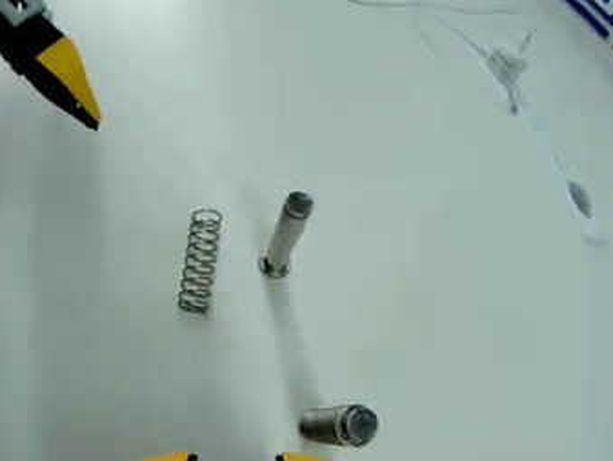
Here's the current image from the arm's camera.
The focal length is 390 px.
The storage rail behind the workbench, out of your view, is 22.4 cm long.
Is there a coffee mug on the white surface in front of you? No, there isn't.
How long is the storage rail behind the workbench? The storage rail is 22.4 cm long.
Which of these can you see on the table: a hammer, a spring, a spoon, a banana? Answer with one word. Spring
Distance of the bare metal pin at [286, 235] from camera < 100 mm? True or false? false
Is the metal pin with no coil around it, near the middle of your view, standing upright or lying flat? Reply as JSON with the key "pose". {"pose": "upright"}
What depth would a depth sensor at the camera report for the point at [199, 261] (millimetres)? It's 186 mm away.
